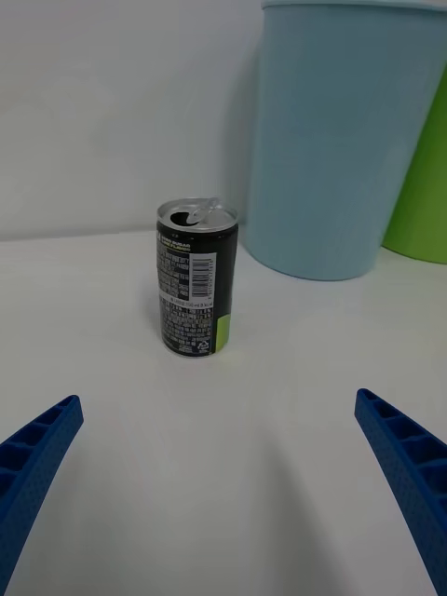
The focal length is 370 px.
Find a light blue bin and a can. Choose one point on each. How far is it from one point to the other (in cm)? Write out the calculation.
Light blue bin: at (340, 115), depth ≈ 28.5 cm
Can: at (196, 251), depth ≈ 22.1 cm
Offset in the image plane ≈ 15.9 cm
Depth offset = 28.5 - 22.1 = 6.4 cm
Straight-line distance = √(offset in the image plane² + depth offset²) = √(15.9² + 6.4²) = 17.1 cm
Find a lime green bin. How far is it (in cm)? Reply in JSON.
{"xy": [419, 220], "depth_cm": 40.5}
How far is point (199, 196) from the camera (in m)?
0.45
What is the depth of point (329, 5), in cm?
25.0
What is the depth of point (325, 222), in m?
0.34
